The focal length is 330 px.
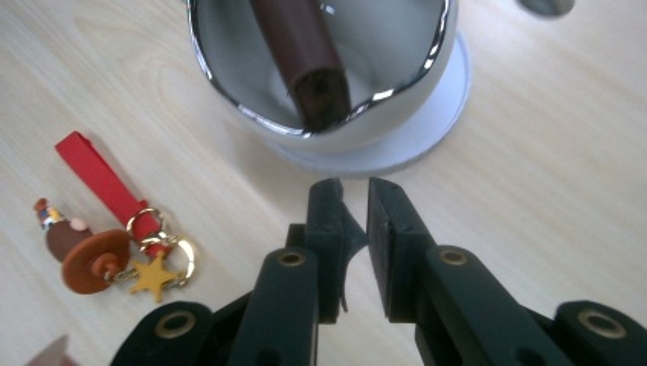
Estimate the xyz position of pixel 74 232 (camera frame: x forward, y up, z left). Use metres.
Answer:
(0.186, -0.028, 0.140)

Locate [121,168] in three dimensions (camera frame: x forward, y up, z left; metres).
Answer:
(0.227, 0.010, 0.139)

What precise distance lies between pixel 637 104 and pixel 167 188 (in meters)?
0.345

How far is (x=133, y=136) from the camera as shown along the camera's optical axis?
0.234 metres

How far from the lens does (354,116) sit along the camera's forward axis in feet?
0.471

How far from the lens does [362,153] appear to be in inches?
8.49

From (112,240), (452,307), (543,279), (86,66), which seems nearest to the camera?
(452,307)

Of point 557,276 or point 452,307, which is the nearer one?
point 452,307

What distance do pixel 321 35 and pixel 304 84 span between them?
21 millimetres

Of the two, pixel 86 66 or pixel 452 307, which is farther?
pixel 86 66

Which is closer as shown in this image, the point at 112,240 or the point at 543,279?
the point at 112,240

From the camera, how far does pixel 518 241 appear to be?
215 millimetres

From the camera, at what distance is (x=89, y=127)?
0.776 ft

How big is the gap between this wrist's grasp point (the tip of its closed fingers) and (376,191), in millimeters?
17

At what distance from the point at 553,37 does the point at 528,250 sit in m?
0.175

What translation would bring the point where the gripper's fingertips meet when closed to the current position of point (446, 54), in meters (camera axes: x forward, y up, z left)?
(0.034, 0.064, -0.046)

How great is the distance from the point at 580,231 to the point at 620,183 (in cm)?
4.8

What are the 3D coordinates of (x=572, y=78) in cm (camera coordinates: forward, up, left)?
(25.1, 8.0, -19.1)

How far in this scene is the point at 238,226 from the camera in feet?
0.706

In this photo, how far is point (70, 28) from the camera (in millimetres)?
262

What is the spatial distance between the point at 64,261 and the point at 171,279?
5.5 centimetres

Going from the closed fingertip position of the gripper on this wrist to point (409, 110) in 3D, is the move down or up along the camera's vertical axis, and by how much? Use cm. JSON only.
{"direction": "up", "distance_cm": 4.1}

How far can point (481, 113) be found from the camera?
24.2 cm

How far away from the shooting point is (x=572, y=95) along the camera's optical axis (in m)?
0.247

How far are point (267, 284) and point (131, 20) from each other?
0.289 metres

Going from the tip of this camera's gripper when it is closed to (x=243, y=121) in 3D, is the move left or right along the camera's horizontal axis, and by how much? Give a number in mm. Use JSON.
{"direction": "left", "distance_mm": 50}

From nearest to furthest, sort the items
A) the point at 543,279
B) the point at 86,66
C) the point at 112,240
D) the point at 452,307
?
the point at 452,307
the point at 112,240
the point at 543,279
the point at 86,66
